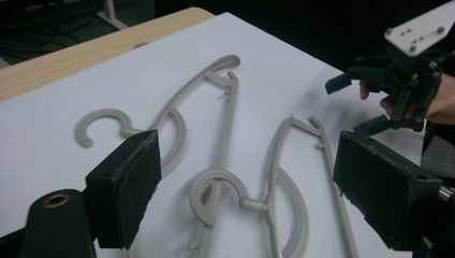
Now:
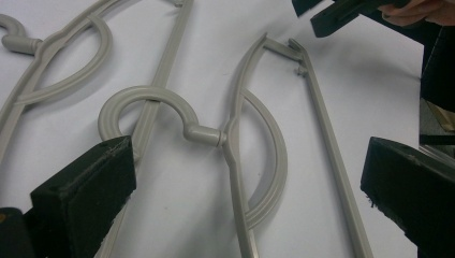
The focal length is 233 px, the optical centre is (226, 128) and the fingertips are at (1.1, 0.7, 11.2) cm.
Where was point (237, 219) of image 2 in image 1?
out of view
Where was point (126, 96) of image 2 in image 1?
[202, 177]
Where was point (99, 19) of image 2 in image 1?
[175, 109]
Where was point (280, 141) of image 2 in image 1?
[303, 206]
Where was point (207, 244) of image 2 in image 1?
out of view
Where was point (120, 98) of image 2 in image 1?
[200, 179]
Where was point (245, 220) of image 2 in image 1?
out of view
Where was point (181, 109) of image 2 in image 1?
[237, 185]
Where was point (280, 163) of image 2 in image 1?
[304, 225]
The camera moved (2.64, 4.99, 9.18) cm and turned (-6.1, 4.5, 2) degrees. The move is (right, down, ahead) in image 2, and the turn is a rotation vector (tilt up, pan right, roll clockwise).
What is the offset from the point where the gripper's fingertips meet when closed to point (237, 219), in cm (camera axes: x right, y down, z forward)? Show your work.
Match in image 1: out of view, so can't triangulate
Depth by eye ≈ 14.2 cm
Right of the camera = (x - centre x) * depth / focal length = (237 - 226) * 14.2 / 233 = 0.7 cm
Down from the camera = (y - centre y) * depth / focal length = (219 - 128) * 14.2 / 233 = 5.5 cm
From the fingertips = (right, down, depth) - fingertips = (0.7, 5.5, 14.2) - (1.1, 0.7, 11.2) = (-0.4, 4.8, 3.0) cm
Between the fingers? no
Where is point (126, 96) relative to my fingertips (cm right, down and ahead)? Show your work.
Match in image 1: (202, 177)
Lens distortion: small
Corrected for the turn = (202, 177) rotated by (6.1, -4.5, -2) degrees = (185, 153)
Disparity in x = 185 - 126 = 59 px
Pixels from centre = 185 - 226 = -41 px
Depth = (focal length * move right - pixels from centre * move ahead) / disparity = (233 * 2.64 - (-41) * 9.18) / 59 = (615.12 - (-376.38)) / 59 = 991.5 / 59 = 16.8 cm
Right of the camera = (x - centre x) * depth / focal length = (126 - 226) * 16.8 / 233 = -7.2 cm
Down from the camera = (y - centre y) * depth / focal length = (96 - 128) * 16.8 / 233 = -2.3 cm
From the fingertips = (right, down, depth) - fingertips = (-7.2, -2.3, 16.8) - (1.1, 0.7, 11.2) = (-8.3, -3.0, 5.6) cm
Between the fingers? no
